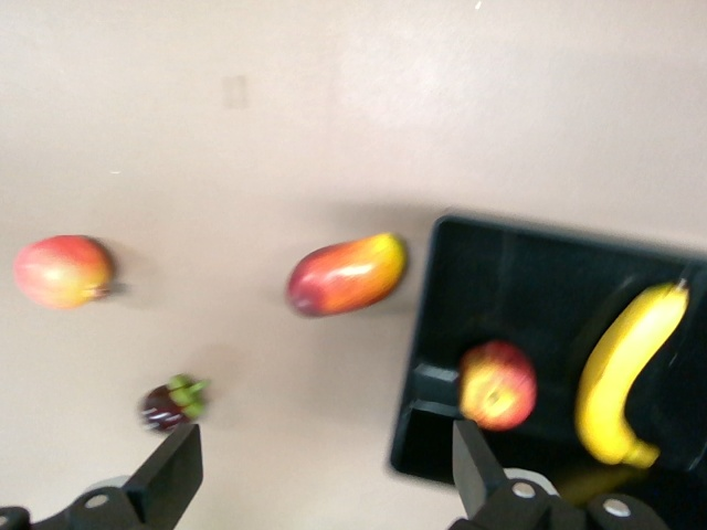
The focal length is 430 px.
To put a marker next to the oblong red-and-yellow mango-like fruit seen at (x=347, y=276) on the side nearest the apple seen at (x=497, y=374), should it go on the right or left of the oblong red-and-yellow mango-like fruit seen at (x=347, y=276) in the photo?
right

If the image were rotated 90 degrees clockwise, would the banana be below or above the oblong red-and-yellow mango-like fruit seen at (x=347, y=276)?
below

If the image were flipped only top to bottom, which side of the apple would the banana be on, right or left?
right

Once the picture is rotated 180 degrees, which would have the smaller top-origin y pixel value, the apple or the oblong red-and-yellow mango-like fruit seen at (x=347, y=276)?
the apple

